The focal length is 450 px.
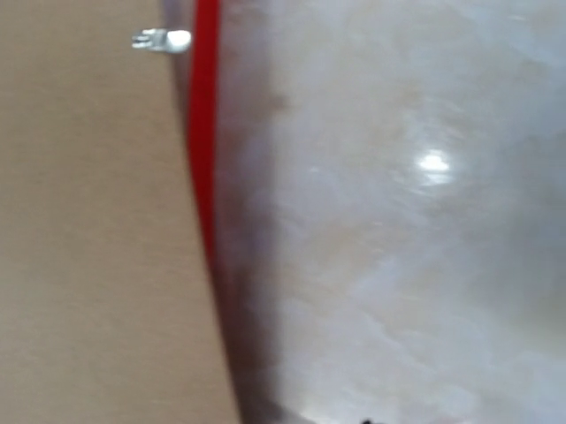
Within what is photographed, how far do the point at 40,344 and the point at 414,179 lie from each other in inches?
5.98

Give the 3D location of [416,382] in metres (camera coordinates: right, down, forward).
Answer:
(0.053, 0.066, 0.165)

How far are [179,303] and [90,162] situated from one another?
6.1 cm

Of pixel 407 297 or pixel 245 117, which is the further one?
pixel 245 117

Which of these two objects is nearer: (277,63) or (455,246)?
(455,246)

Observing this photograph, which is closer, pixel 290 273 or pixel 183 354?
pixel 183 354

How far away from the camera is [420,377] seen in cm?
16.4

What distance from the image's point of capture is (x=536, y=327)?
144 millimetres

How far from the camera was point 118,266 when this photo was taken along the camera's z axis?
0.518ft

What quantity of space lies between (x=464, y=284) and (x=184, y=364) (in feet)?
0.35

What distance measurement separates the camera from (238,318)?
209mm

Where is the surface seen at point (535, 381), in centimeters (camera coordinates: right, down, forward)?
(9.2, 6.0, 14.2)

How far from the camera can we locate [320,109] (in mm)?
194

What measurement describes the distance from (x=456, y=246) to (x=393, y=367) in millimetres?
54

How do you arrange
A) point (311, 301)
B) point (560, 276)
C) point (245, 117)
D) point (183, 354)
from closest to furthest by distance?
point (560, 276) < point (183, 354) < point (311, 301) < point (245, 117)

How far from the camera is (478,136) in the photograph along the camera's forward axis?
6.24 inches

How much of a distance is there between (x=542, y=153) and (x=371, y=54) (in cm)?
8.0

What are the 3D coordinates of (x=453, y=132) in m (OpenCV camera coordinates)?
(0.066, -0.030, 0.164)

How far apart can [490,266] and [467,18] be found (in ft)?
0.32

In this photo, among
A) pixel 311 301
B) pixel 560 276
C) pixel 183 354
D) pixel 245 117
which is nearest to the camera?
pixel 560 276

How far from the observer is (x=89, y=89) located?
154 millimetres

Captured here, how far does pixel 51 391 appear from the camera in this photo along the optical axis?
0.14 meters

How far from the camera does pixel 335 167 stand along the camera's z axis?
0.618 feet
